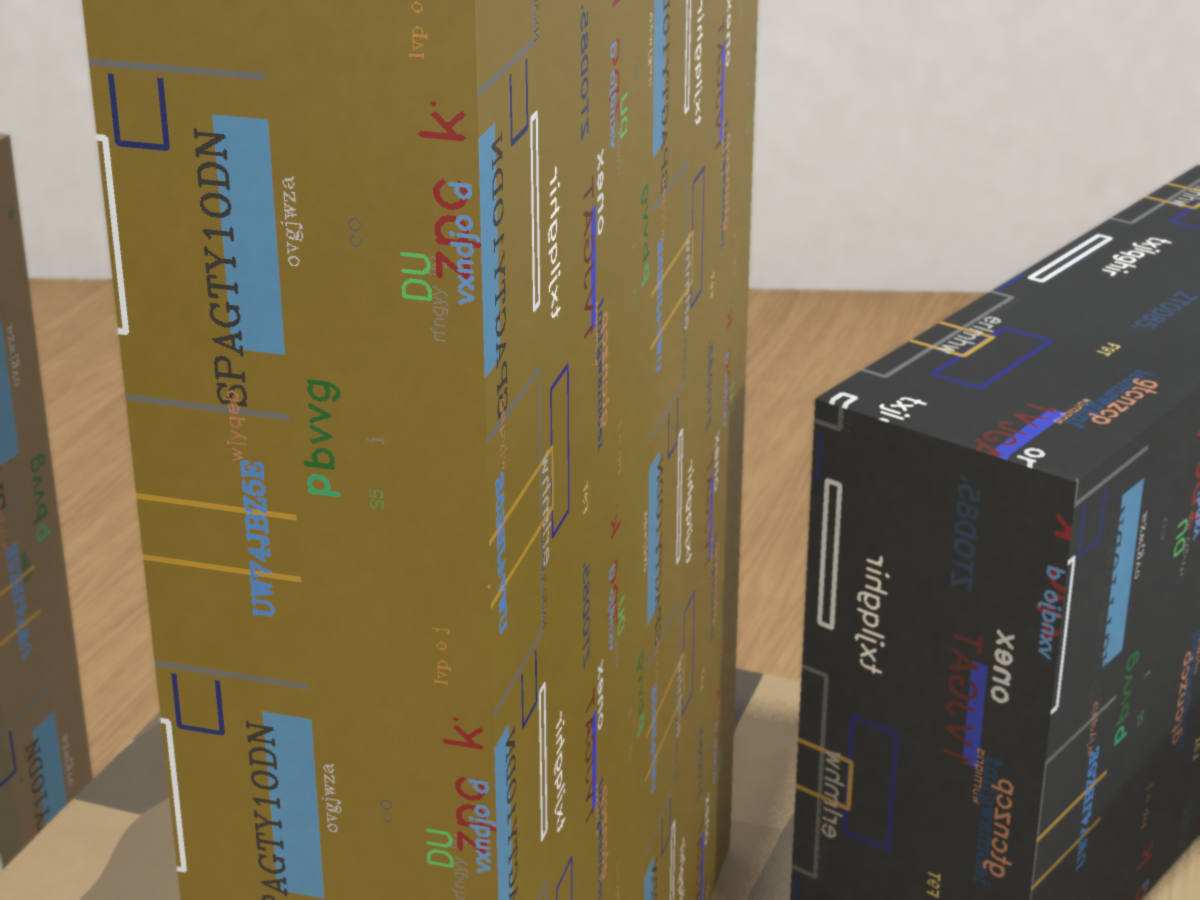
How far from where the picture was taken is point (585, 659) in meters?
0.380

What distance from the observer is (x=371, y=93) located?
0.942ft

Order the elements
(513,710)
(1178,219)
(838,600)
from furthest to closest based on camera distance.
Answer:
(1178,219) > (838,600) > (513,710)

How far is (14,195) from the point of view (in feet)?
2.203

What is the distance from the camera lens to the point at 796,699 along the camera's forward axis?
624 mm

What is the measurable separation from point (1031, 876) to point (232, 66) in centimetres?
27.5

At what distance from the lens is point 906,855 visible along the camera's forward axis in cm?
49.6

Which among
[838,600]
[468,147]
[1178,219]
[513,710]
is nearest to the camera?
[468,147]

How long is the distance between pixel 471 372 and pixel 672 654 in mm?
167

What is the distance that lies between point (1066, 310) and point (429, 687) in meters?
0.233

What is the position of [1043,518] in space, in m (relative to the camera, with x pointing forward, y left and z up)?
(0.438, -0.090, -0.014)

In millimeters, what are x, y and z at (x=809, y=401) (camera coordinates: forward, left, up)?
(2629, -254, 59)

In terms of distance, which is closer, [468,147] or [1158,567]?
[468,147]

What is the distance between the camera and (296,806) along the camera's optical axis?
34.5cm

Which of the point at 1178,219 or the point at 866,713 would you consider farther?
the point at 1178,219

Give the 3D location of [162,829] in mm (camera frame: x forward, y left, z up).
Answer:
(569, 115, -100)

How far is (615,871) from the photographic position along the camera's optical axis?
427 millimetres

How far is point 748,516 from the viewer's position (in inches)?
93.28

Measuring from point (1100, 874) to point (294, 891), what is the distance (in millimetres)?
231

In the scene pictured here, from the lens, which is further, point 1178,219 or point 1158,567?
point 1178,219

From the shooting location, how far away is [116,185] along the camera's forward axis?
304 millimetres

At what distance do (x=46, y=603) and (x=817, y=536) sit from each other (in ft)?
1.123

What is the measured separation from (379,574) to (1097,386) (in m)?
0.206
